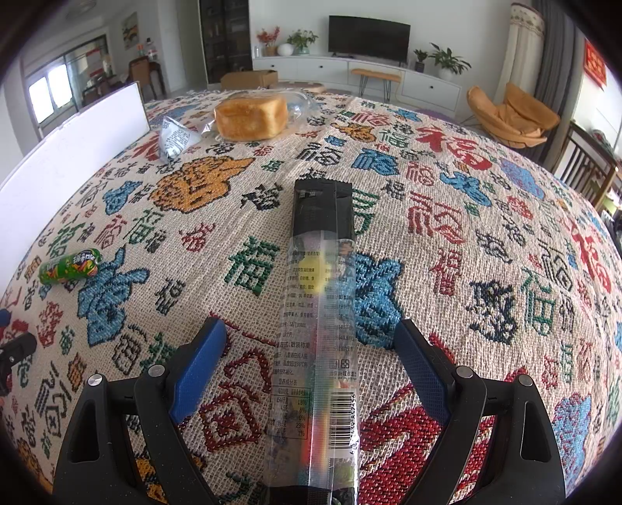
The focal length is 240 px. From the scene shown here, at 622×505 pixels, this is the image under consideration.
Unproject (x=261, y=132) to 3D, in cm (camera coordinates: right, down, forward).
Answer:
(-5.0, -13.6, 23.2)

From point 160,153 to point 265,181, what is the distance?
16.2 cm

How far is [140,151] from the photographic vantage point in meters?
0.260

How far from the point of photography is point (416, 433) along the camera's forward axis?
0.266 ft

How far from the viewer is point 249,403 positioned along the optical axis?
0.304 feet

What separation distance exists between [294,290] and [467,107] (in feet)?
8.925

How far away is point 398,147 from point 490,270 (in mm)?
175

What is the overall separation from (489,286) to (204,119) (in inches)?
16.50

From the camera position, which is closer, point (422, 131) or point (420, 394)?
point (420, 394)

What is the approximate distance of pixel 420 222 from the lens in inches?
6.50

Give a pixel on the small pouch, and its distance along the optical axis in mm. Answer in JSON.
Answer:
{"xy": [175, 139], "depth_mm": 219}

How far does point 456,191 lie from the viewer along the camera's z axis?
192mm

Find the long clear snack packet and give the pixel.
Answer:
(317, 323)

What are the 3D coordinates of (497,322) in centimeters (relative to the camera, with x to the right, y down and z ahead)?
(12.0, 4.1, 11.3)

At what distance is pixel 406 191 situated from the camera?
18.5cm

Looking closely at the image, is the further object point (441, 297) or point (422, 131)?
point (422, 131)

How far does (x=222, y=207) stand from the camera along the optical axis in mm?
171

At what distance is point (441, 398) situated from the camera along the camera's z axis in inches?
2.32

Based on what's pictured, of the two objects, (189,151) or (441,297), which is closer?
(441,297)

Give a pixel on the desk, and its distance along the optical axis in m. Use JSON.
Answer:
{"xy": [447, 272], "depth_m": 0.134}

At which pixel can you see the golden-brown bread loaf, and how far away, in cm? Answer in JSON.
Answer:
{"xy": [251, 117], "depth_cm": 21.9}
